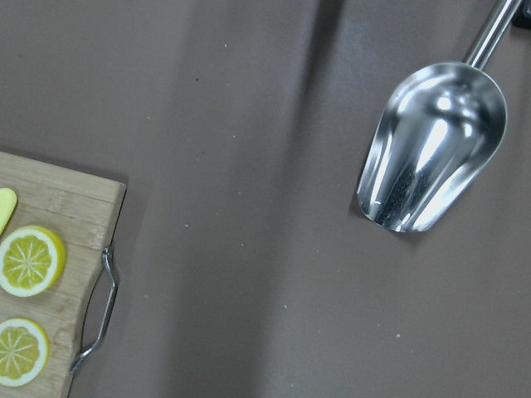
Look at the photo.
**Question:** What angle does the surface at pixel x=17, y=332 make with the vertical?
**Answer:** roughly 87 degrees

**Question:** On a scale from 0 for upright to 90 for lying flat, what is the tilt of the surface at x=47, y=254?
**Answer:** roughly 87 degrees

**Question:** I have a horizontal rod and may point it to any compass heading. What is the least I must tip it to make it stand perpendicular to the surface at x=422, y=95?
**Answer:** roughly 72 degrees

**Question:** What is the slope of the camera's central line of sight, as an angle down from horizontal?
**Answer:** roughly 84 degrees

